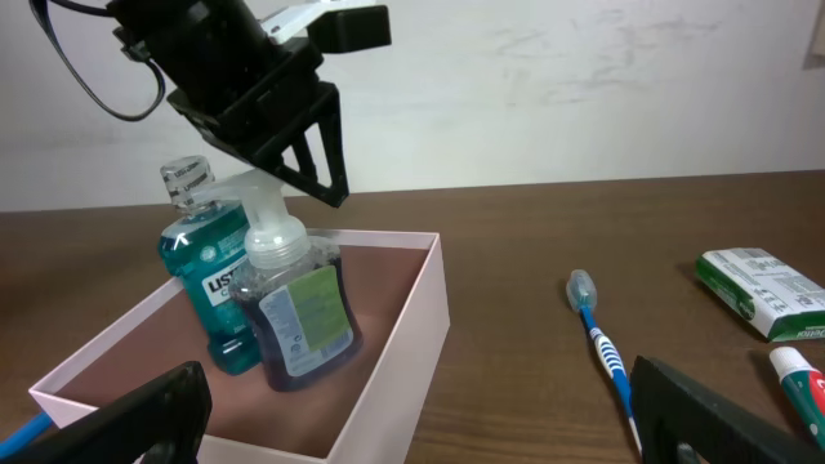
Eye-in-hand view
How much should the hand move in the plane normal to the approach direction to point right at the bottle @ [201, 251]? left: 14.8 cm and down: 6.5 cm
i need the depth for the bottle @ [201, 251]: 29.5 cm
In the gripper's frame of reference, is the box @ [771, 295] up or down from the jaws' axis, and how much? down: 9.9 cm
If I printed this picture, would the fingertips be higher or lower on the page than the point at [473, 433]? higher
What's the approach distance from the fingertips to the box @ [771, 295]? 18.8 cm
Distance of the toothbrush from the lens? 35.8 cm
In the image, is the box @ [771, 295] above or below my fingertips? above
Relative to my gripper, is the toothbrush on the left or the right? right
